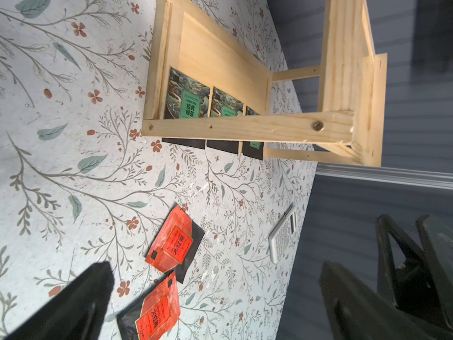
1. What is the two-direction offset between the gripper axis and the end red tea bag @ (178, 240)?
left by 5.3 cm, down by 17.7 cm
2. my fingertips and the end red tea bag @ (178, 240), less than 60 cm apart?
yes
